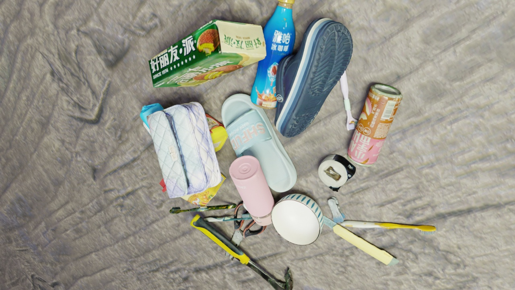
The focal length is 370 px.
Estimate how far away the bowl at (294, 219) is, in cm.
82.9
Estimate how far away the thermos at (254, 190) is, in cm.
82.3
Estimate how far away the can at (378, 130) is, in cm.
67.9
